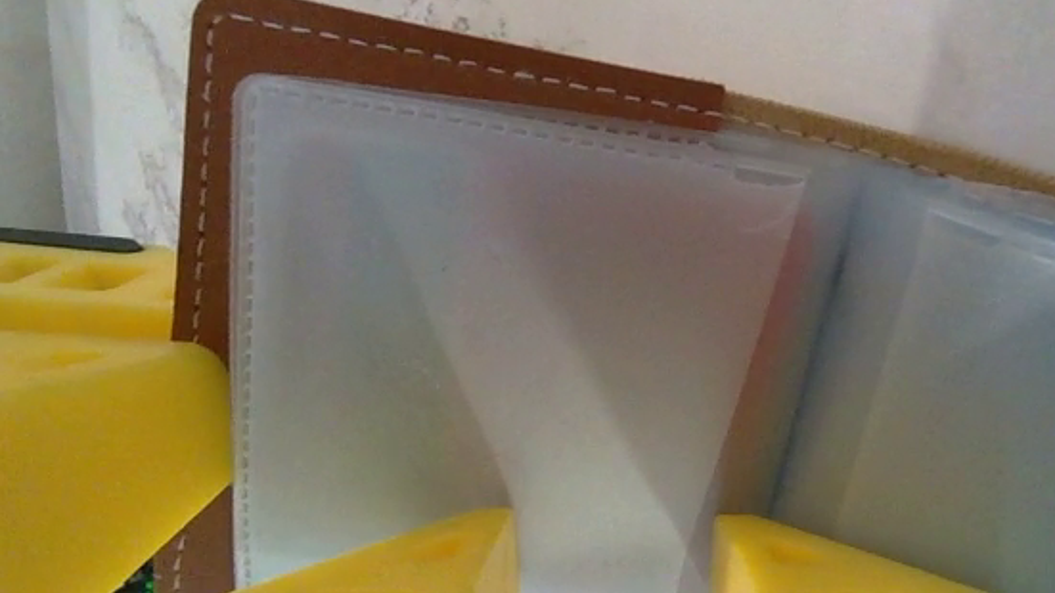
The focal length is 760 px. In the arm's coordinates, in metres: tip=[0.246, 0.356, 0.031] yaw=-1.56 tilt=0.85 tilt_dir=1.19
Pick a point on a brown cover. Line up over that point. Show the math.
Brown cover: at (249, 31)
Going straight down, the gripper lands at: (617, 549)
Gap right in the picture ≈ -0.021 m
Gap up in the picture ≈ 0.061 m
Picture right, in the arm's axes = (cos(yaw), sin(yaw)) = (cos(-1.56), sin(-1.56)) = (0.011, -1.000)
Picture up, in the arm's axes = (-sin(yaw), cos(yaw)) = (1.000, 0.011)
Move = gap right × picture right + gap up × picture up = -0.021 × (0.011, -1.000) + 0.061 × (1.000, 0.011) = (0.061, 0.022) m
Target = tip + move = (0.246, 0.356) + (0.061, 0.022) = (0.307, 0.378) m
Length of the move = √(0.061² + 0.022²) = 0.065 m
Lined up to begin with (within 0.02 m)? 0.065 ≥ 0.02, so no
